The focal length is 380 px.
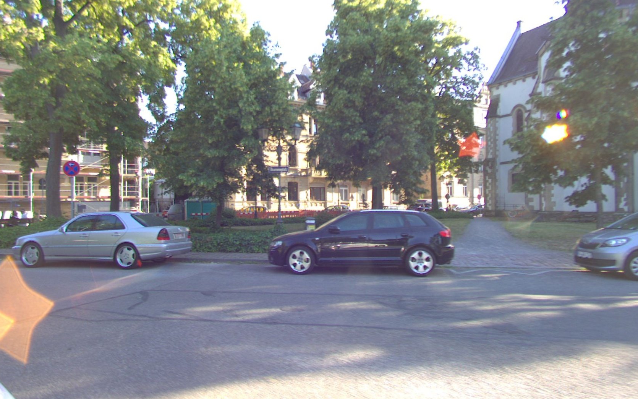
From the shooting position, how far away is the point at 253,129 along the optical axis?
1234 cm

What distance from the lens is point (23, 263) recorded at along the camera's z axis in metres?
9.26

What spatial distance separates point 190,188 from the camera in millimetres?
11455

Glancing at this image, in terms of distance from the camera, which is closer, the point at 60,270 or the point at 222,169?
the point at 60,270

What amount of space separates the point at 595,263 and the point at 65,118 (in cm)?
1705

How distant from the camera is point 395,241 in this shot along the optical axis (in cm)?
810

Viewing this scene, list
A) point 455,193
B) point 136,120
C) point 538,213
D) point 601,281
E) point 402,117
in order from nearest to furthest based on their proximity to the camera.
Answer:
1. point 601,281
2. point 402,117
3. point 136,120
4. point 538,213
5. point 455,193

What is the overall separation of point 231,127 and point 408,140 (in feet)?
23.6

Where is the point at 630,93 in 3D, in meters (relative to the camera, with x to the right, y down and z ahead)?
(9.39, -3.13, 12.10)

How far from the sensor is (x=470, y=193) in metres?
61.7

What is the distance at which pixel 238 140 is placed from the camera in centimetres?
1258

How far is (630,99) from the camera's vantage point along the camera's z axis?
11.9 meters

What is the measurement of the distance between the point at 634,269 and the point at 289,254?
6.82 metres

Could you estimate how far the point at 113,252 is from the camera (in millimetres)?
9012

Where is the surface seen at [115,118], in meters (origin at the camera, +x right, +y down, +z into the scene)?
(-9.00, -3.49, 16.32)

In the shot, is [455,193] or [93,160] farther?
[455,193]

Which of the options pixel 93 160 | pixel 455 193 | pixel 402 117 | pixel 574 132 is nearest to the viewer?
pixel 574 132

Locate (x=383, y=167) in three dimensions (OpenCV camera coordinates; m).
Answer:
(2.64, -1.28, 16.01)

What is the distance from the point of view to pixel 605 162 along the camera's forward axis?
13387mm

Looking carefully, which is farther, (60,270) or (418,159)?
(418,159)

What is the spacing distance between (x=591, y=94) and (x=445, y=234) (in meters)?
7.80

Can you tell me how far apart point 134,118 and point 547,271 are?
55.0ft

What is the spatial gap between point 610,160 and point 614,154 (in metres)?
1.30
